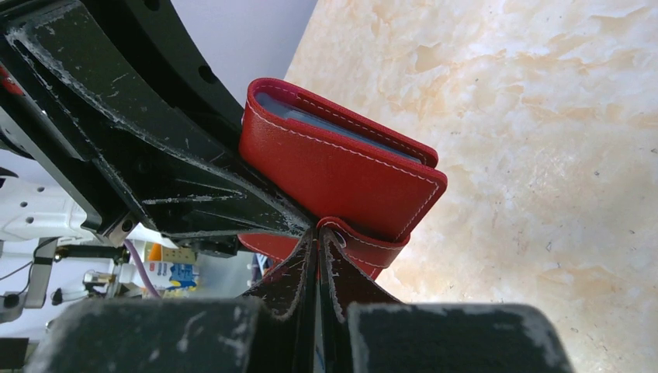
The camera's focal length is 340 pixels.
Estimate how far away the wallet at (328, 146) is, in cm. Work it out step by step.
True size ≈ 7.9 cm
Endpoints: (257, 80), (414, 225)
Size in the image = sqrt((414 - 257)^2 + (225 - 80)^2) = 214 px
Depth = focal length * true size / size in the image = 340 * 7.9 / 214 = 12.6 cm
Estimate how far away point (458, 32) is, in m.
0.295
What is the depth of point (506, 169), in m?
0.236
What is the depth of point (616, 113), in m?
0.188
